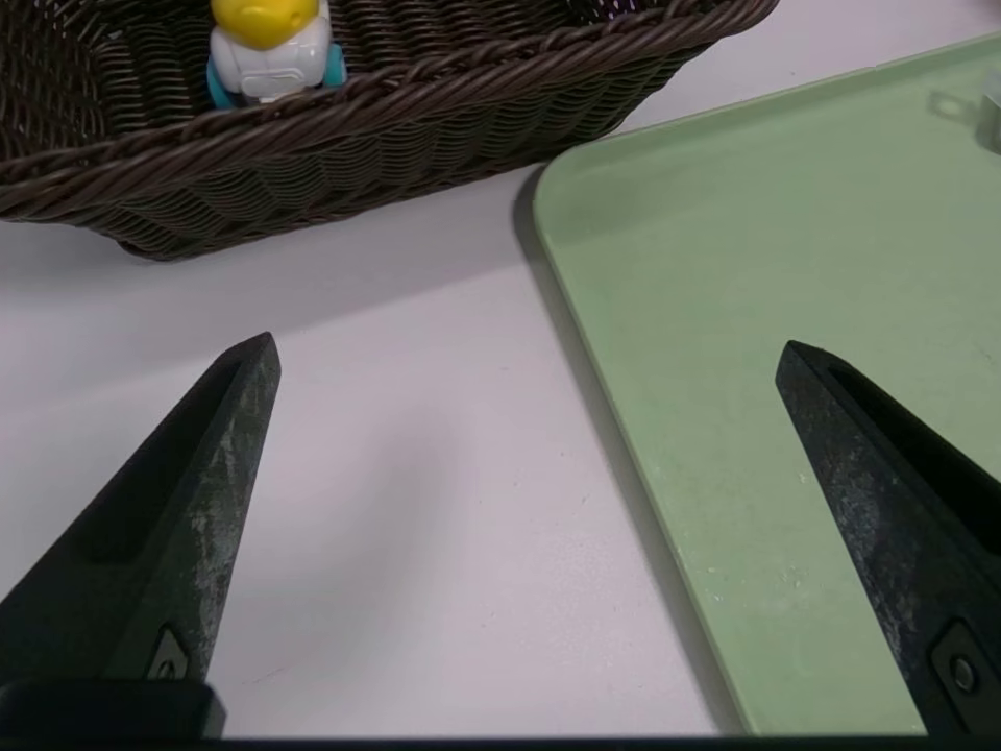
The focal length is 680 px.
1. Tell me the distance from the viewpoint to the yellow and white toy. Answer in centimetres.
I'd estimate 26.9 centimetres.
